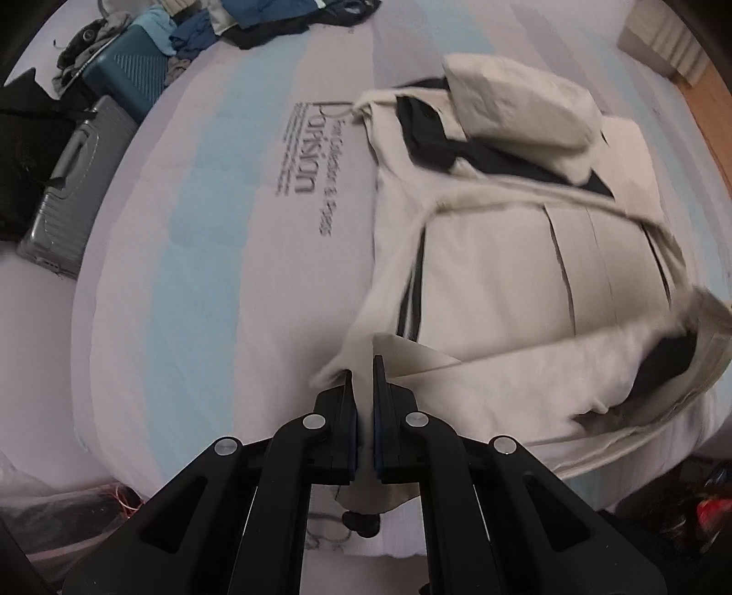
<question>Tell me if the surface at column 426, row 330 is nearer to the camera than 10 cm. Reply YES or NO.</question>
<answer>NO</answer>
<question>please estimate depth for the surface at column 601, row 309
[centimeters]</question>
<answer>It's roughly 23.4 cm from the lens.</answer>
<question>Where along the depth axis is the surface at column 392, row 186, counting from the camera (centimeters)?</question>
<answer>It's roughly 27.7 cm from the lens.</answer>
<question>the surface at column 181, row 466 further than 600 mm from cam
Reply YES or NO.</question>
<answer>NO</answer>
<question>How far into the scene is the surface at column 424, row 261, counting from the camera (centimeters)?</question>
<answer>Its depth is about 27.0 cm.</answer>
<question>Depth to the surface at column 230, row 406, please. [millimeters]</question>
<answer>Approximately 252 mm.</answer>
